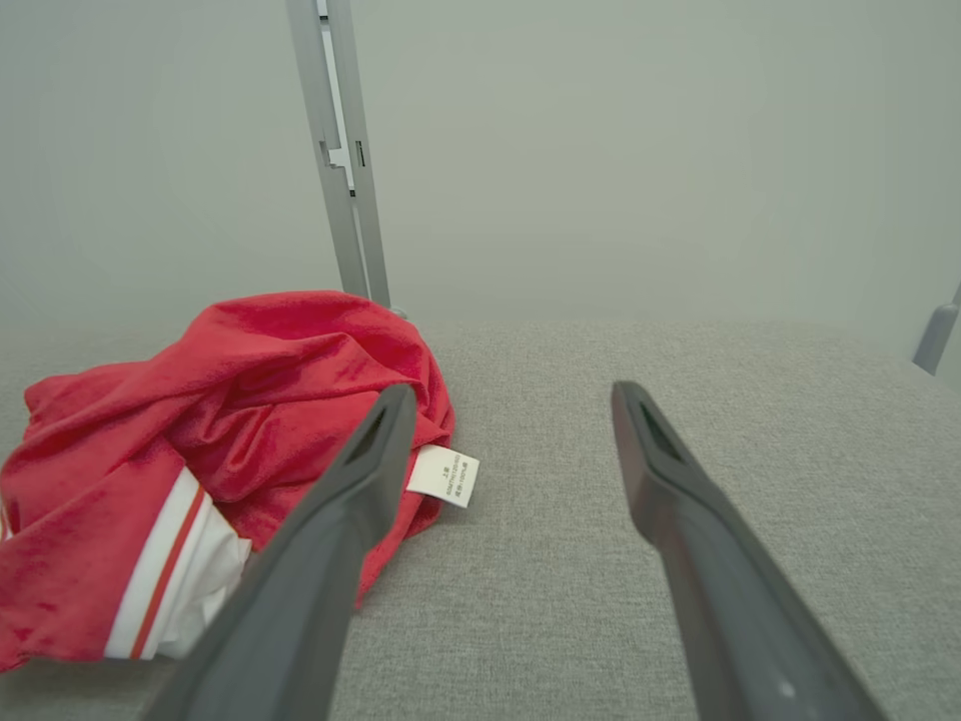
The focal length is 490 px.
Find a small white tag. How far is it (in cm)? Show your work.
Position in the image: (442, 477)
Endpoints: (436, 497), (451, 450)
Apparent size = √((451 - 436)² + (497 - 450)²) = 49 px
True size ≈ 2.4 cm
Distance from the camera = focal length × true size / apparent size = 490 × 2.4 / 49 = 24.0 cm
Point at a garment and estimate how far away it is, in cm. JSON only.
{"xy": [176, 449], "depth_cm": 22.2}
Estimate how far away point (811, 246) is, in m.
0.769
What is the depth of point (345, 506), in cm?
7.7
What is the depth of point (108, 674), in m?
0.192
